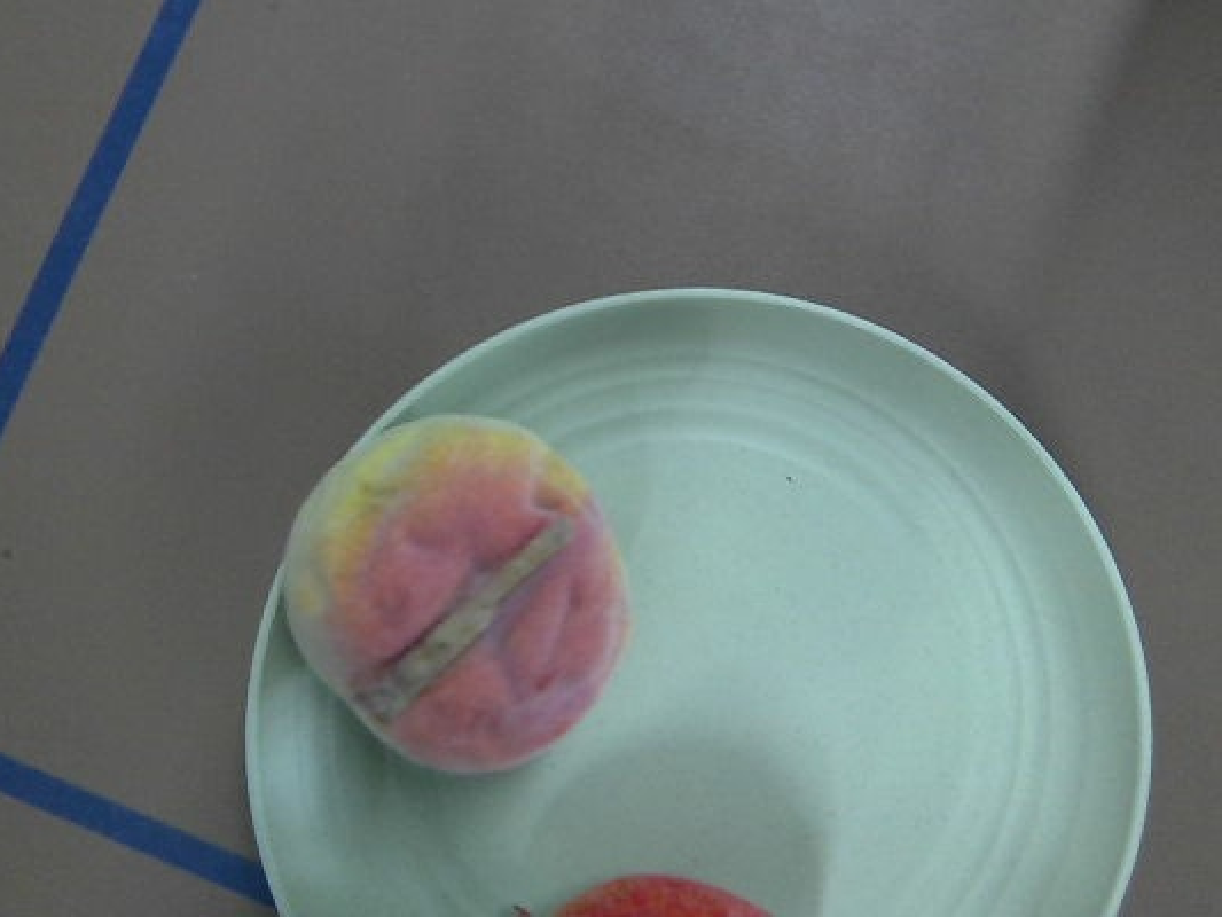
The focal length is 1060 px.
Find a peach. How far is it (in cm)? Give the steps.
Location: (452, 571)
Edge pixels: (337, 463), (586, 712)
Apparent size = √((586 - 337)² + (712 - 463)²) = 352 px
Actual size ≈ 8.2 cm
Distance from the camera = focal length · actual size / apparent size = 1060 · 8.2 / 352 = 24.7 cm
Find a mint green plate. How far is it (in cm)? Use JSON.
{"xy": [874, 704], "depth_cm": 29.7}
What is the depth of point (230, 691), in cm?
30.3
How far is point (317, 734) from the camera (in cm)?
28.4
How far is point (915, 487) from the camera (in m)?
0.296
